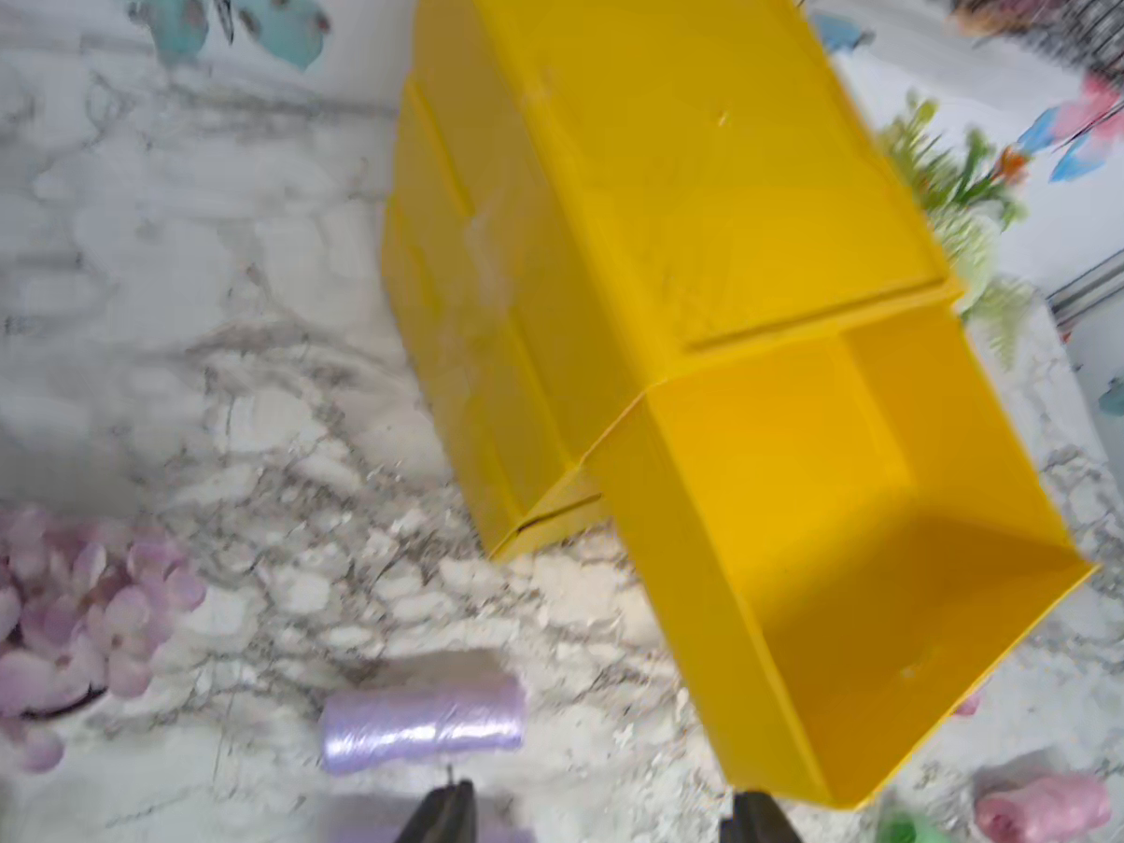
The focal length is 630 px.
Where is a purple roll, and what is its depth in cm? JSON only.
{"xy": [381, 725], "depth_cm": 30.8}
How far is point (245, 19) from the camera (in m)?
0.41
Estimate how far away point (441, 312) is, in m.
0.34
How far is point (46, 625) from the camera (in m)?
0.21
